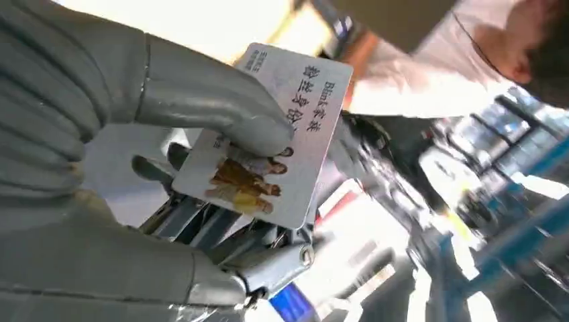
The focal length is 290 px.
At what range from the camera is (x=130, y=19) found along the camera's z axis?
329 mm

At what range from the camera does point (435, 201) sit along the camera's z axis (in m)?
1.946

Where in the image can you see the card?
[310,147]

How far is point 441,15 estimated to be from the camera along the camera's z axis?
0.292m
